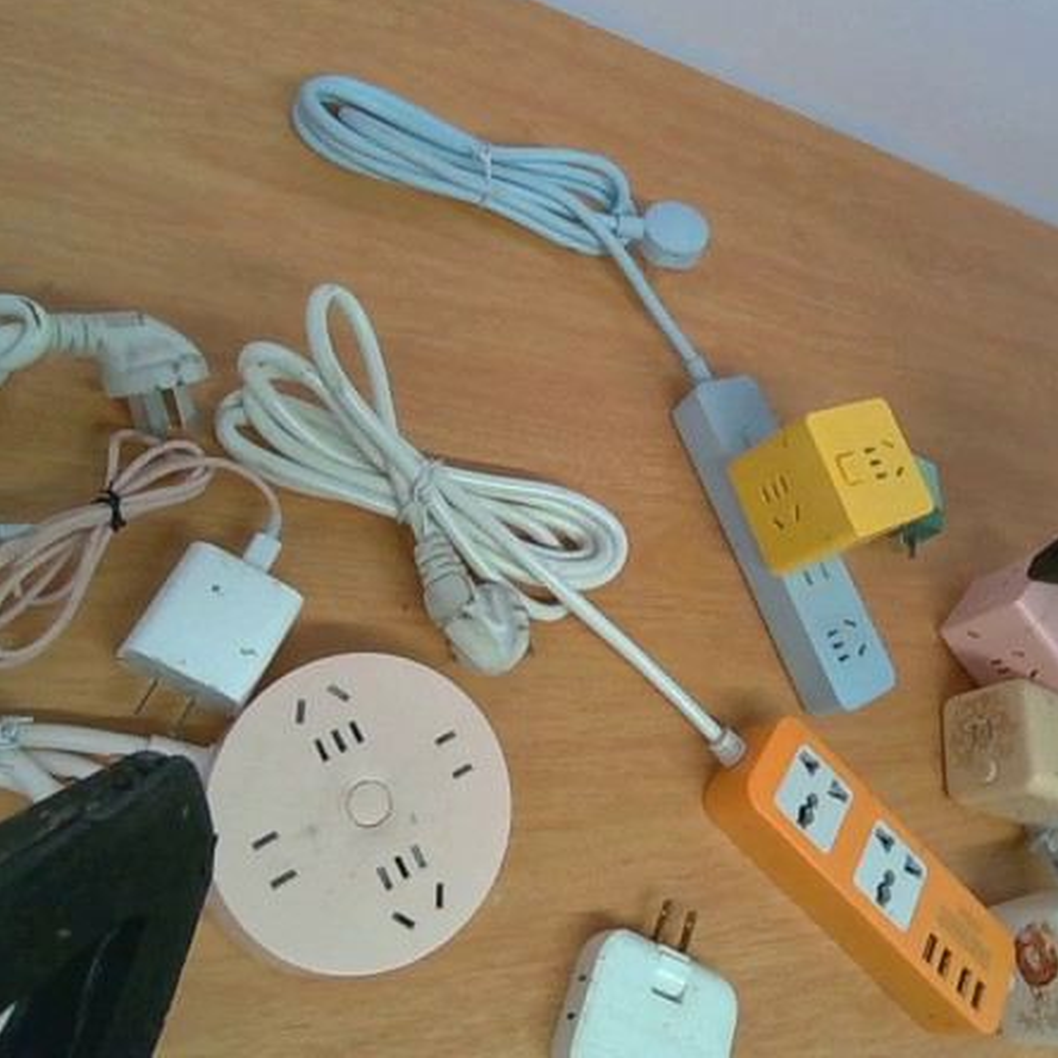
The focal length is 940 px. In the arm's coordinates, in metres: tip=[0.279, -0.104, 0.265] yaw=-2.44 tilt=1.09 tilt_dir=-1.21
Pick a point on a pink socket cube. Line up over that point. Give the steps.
Pink socket cube: pixel (1016, 627)
Spot straight below the gripper: (189, 942)
Offset right in the image ≈ 0.360 m
Offset up in the image ≈ 0.164 m
Image right, in the arm's axes = (cos(yaw), sin(yaw)) = (cos(-2.44), sin(-2.44)) = (-0.764, -0.645)
Image up, in the arm's axes = (-sin(yaw), cos(yaw)) = (0.645, -0.764)
Move = offset right * image right + offset up * image up = 0.360 * (-0.764, -0.645) + 0.164 * (0.645, -0.764) = (-0.169, -0.357) m
Goal = tip + move = (0.279, -0.104) + (-0.169, -0.357) = (0.110, -0.461) m
Distance to move = sqrt((-0.169)^2 + (-0.357)^2) = 0.395 m
Already lined up (within 0.02 m)? 0.395 >= 0.02, so no
